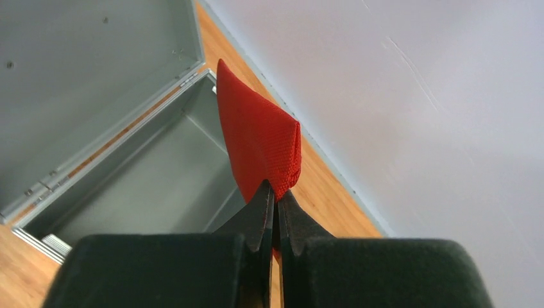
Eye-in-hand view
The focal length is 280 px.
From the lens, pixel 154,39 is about 30.8 cm away.
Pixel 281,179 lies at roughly 12.2 cm from the camera.
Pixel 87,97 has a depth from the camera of 26.4 cm.
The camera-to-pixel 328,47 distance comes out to 47.3 cm.
